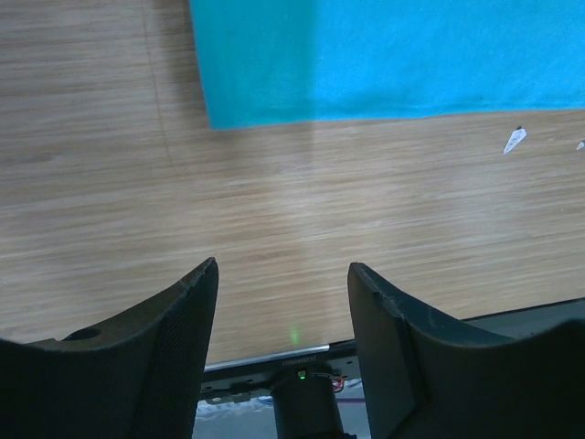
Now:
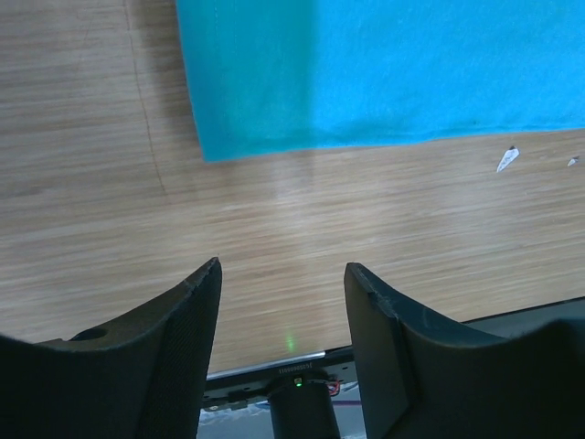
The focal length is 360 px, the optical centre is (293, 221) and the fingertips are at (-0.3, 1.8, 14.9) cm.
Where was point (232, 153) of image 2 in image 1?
[239, 122]
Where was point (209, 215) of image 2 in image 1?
[215, 189]
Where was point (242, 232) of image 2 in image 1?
[247, 210]
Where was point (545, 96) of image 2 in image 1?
[552, 72]
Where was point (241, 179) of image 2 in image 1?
[247, 152]
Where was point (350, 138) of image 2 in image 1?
[356, 110]
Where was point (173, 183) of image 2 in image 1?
[179, 154]
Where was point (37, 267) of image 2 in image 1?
[45, 239]
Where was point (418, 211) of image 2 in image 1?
[424, 194]
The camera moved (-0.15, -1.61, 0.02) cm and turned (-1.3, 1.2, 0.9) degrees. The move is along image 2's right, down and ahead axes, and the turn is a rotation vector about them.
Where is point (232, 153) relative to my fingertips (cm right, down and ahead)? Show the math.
Same point in image 1: (239, 122)
Lens distortion: small
Without the rotation = (239, 122) rotated by (1.3, -1.2, -0.9) degrees = (229, 114)
Parallax in y = 114 - 153 = -39 px
Pixels from centre = 114 - 221 = -107 px
Depth = (focal length * move down - pixels from centre * move ahead) / parallax = (360 * (-1.61) - (-107) * 0.02) / (-39) = (-579.6 - (-2.14)) / (-39) = -577.46 / (-39) = 14.8 cm
Right of the camera = (x - centre x) * depth / focal length = (232 - 293) * 14.8 / 360 = -2.5 cm
Down from the camera = (y - centre y) * depth / focal length = (153 - 221) * 14.8 / 360 = -2.8 cm
From the fingertips = (right, down, depth) - fingertips = (-2.5, -2.8, 14.8) - (-0.3, 1.8, 14.9) = (-2.2, -4.6, -0.1) cm
Between the fingers? no
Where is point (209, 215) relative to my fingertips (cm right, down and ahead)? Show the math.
Same point in image 1: (215, 189)
Lens distortion: small
Without the rotation = (215, 189) rotated by (1.3, -1.2, -0.9) degrees = (206, 182)
Parallax in y = 182 - 215 = -33 px
Pixels from centre = 182 - 221 = -39 px
Depth = (focal length * move down - pixels from centre * move ahead) / parallax = (360 * (-1.61) - (-39) * 0.02) / (-33) = (-579.6 - (-0.78)) / (-33) = -578.82 / (-33) = 17.5 cm
Right of the camera = (x - centre x) * depth / focal length = (209 - 293) * 17.5 / 360 = -4.1 cm
Down from the camera = (y - centre y) * depth / focal length = (215 - 221) * 17.5 / 360 = -0.3 cm
From the fingertips = (right, down, depth) - fingertips = (-4.1, -0.3, 17.5) - (-0.3, 1.8, 14.9) = (-3.8, -2.1, 2.6) cm
Between the fingers? no
